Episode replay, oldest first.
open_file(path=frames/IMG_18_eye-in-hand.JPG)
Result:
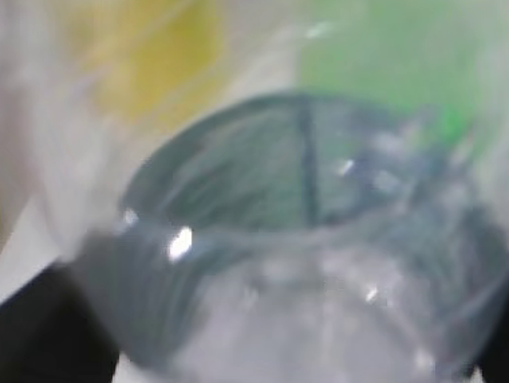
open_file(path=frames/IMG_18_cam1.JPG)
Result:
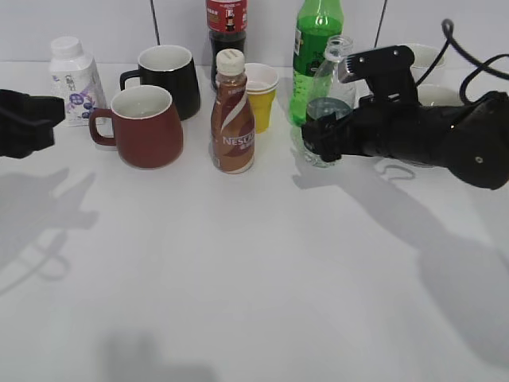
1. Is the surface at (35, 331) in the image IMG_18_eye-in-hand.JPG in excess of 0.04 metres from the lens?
Yep
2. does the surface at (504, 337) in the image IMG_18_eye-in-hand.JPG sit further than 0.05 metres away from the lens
Yep
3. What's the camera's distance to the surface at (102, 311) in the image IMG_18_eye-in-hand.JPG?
Roughly 0.114 metres
